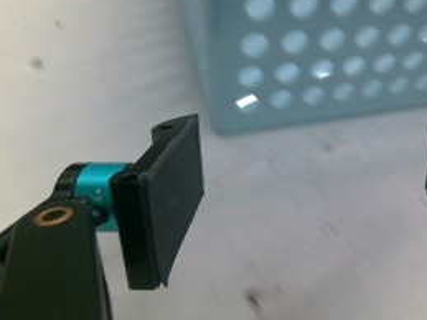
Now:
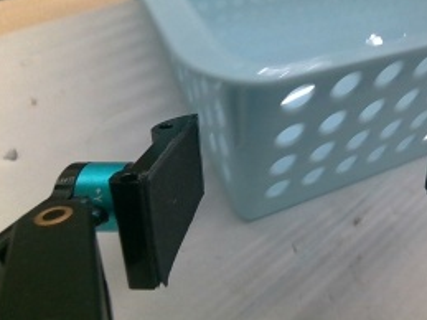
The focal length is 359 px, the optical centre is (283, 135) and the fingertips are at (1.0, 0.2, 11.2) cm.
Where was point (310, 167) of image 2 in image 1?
[280, 88]
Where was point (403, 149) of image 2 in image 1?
[370, 95]
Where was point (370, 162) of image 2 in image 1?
[340, 100]
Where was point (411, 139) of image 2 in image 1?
[377, 85]
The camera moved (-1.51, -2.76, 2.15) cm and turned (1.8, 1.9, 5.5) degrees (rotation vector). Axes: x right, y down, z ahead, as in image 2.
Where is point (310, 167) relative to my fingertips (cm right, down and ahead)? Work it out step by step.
Same point in image 1: (280, 88)
Lens distortion: small
Without the rotation = (280, 88) rotated by (-1.8, -1.9, -5.5) degrees = (264, 100)
Parallax in y = 100 - 167 = -67 px
Pixels from centre = 100 - 135 = -35 px
Depth = (focal length · move down - pixels from centre · move ahead) / parallax = (359 · (-2.76) - (-35) · 2.15) / (-67) = (-990.84 - (-75.25)) / (-67) = -915.59 / (-67) = 13.7 cm
Right of the camera = (x - centre x) · depth / focal length = (310 - 283) · 13.7 / 359 = 1.0 cm
Down from the camera = (y - centre y) · depth / focal length = (167 - 135) · 13.7 / 359 = 1.2 cm
From the fingertips = (right, down, depth) - fingertips = (1.0, 1.2, 13.7) - (1.0, 0.2, 11.2) = (0.0, 1.0, 2.5) cm
If I closed now, would that point be between the fingertips? no
